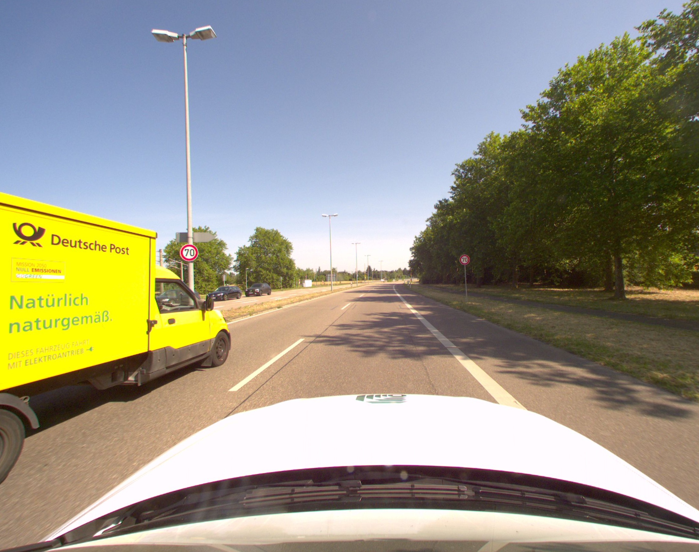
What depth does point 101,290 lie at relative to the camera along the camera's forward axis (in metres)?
3.41

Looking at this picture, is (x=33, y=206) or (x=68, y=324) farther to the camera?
(x=68, y=324)

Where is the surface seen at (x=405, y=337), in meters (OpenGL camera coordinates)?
(1.52, -1.60, -8.05)

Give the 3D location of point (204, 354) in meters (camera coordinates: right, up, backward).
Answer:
(-2.39, -1.30, -5.44)

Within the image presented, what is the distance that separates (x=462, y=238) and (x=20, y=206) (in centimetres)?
3089

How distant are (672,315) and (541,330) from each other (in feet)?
22.4

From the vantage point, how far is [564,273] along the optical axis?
38.3m

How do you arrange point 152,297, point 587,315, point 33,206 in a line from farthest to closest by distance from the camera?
point 587,315 → point 152,297 → point 33,206

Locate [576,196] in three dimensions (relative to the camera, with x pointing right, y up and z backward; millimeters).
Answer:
(13723, 4738, -17464)

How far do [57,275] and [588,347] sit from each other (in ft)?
26.7

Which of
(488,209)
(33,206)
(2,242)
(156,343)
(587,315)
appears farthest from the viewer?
(488,209)

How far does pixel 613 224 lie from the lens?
53.4ft

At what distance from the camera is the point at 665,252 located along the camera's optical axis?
59.6 feet

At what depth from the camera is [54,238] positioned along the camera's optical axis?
9.83ft

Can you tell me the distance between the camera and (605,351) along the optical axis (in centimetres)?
540

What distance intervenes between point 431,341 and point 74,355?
625cm

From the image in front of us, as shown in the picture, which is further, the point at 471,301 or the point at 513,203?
the point at 513,203

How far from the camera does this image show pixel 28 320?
280 centimetres

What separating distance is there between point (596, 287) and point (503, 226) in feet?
62.1

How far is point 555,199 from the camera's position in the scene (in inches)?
693

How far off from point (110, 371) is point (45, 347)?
0.75 m

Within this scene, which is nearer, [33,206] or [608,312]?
[33,206]

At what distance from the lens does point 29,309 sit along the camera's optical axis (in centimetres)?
280
